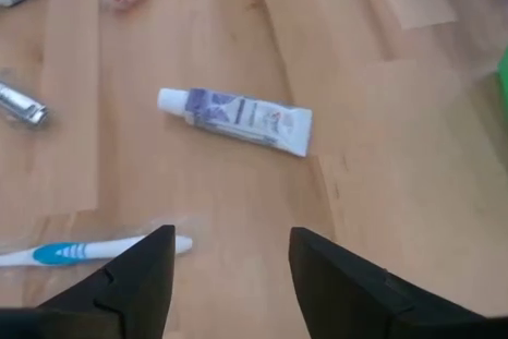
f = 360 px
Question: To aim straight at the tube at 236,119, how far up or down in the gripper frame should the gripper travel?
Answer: up: 0.5 in

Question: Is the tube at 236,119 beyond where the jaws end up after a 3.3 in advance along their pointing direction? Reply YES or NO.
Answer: YES

